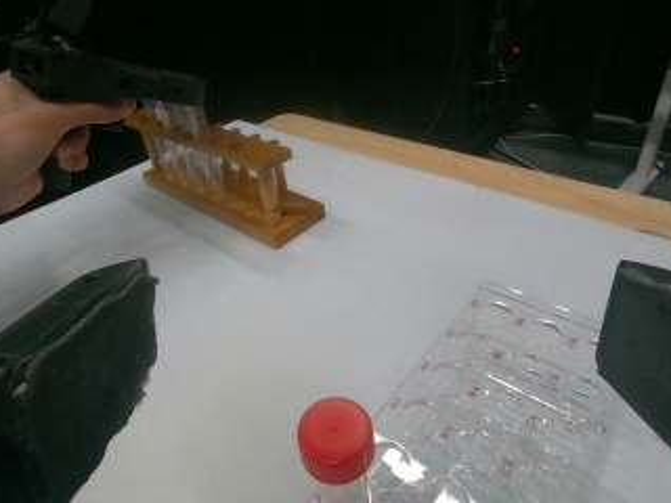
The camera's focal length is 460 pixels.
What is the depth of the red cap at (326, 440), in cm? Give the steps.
Real span ~ 2.0 cm
Edges: (298, 440), (374, 440)
Span in the image = 374 - 298 = 76 px
Distance from the camera = focal length * real span / span in the image = 460 * 2.0 / 76 = 12.1 cm
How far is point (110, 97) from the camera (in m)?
0.34
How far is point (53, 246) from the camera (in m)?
0.46
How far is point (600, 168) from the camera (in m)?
1.65
